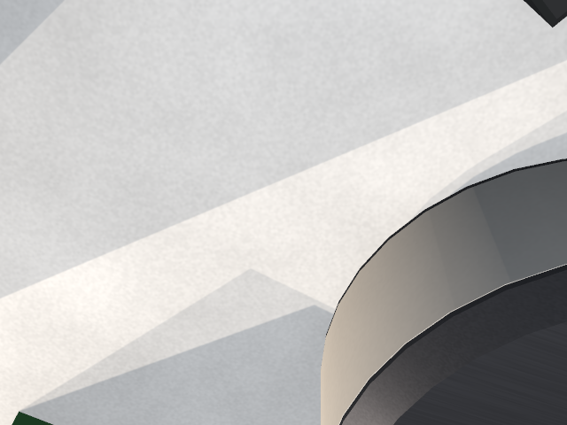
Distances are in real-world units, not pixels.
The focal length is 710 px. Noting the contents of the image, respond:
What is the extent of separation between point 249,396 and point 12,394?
0.148 ft

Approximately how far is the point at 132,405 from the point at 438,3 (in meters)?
0.093

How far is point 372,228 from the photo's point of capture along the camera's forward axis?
0.384 feet

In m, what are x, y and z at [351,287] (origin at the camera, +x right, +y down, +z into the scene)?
(0.011, 0.012, 0.116)

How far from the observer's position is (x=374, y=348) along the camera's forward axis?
9.7 centimetres

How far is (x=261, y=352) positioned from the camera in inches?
5.16

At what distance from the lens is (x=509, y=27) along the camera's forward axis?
10.0cm

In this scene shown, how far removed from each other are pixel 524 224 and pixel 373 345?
0.026 m

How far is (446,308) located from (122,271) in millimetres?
59

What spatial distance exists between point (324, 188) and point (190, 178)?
0.021 m

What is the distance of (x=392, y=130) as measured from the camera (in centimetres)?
10.8

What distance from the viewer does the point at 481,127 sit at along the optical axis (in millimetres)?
107

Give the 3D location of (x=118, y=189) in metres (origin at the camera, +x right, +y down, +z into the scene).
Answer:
(-0.026, -0.004, 0.115)

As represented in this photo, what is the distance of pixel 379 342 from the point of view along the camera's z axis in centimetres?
9.6

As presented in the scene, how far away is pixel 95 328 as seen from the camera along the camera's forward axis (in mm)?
130

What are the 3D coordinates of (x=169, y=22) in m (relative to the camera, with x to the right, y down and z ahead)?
(-0.016, -0.027, 0.102)

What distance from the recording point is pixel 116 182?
0.377 feet
